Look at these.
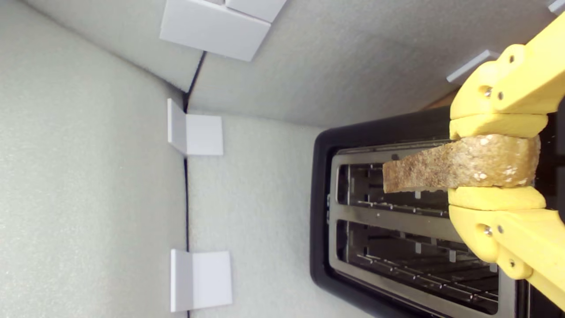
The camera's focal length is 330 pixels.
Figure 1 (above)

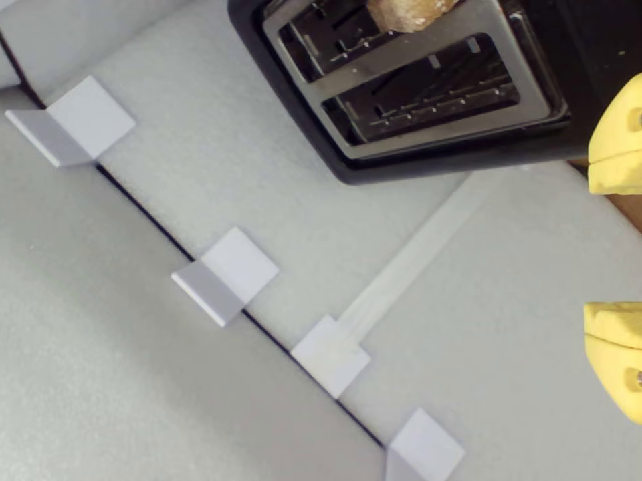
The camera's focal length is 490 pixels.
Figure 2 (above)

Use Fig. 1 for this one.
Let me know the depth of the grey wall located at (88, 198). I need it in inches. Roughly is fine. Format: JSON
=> {"answer_in": 13}
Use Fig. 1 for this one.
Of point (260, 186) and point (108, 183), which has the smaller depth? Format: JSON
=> {"answer": "point (108, 183)"}
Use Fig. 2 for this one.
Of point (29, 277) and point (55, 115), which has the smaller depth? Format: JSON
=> {"answer": "point (29, 277)"}
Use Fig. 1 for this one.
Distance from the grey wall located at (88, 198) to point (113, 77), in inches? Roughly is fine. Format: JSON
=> {"answer_in": 6}
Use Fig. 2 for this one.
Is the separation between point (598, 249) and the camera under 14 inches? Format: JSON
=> {"answer": false}
